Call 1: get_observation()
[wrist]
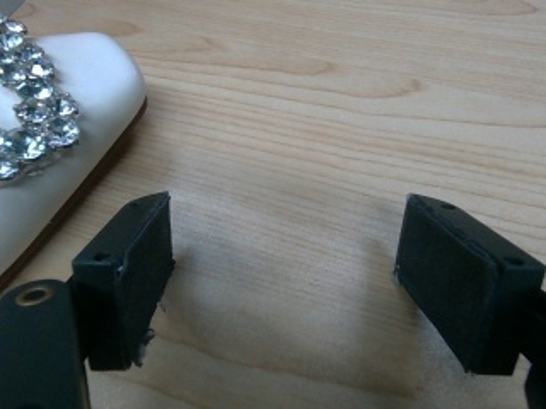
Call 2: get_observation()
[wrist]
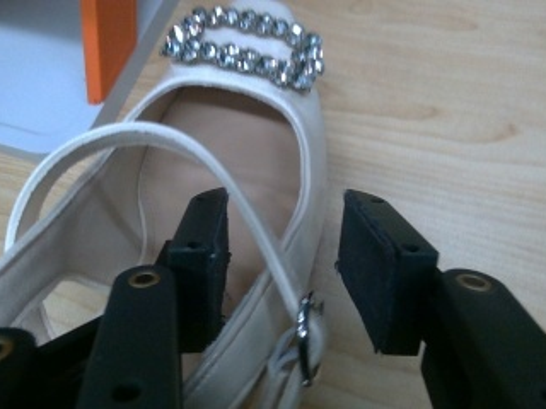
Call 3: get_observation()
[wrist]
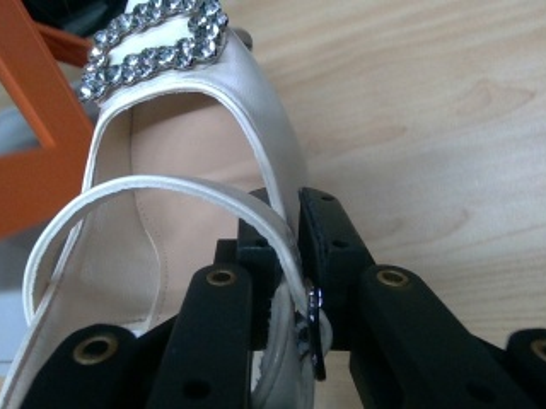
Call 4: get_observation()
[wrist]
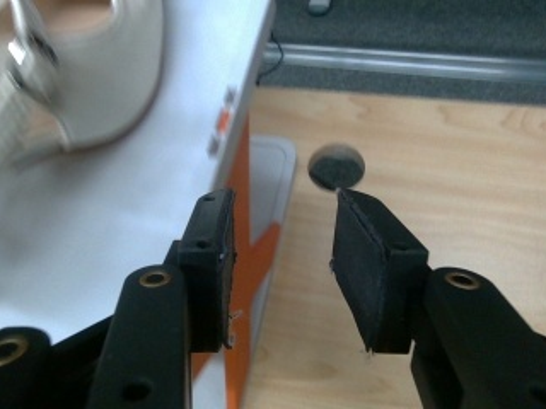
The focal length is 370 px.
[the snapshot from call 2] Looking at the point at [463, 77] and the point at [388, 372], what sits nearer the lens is the point at [388, 372].
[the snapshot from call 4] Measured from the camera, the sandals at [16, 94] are 10 centimetres away.
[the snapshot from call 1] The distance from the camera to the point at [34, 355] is 5 centimetres.
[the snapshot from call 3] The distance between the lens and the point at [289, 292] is 9 centimetres.
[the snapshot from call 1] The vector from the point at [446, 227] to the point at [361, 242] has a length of 4 centimetres.
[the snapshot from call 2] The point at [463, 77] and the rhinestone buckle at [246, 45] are 11 centimetres apart.
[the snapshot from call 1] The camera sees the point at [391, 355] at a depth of 10 centimetres.
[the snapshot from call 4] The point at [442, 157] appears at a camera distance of 33 centimetres.
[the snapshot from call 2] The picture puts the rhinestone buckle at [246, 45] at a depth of 14 centimetres.
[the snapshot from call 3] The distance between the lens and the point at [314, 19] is 28 centimetres.
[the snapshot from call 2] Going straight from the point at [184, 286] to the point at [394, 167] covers 12 centimetres.
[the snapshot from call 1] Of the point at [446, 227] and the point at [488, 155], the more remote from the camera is the point at [488, 155].
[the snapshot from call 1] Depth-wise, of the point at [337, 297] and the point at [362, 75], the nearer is the point at [337, 297].
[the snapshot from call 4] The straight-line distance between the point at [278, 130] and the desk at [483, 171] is 18 centimetres.
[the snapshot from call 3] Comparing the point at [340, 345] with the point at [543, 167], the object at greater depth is the point at [543, 167].
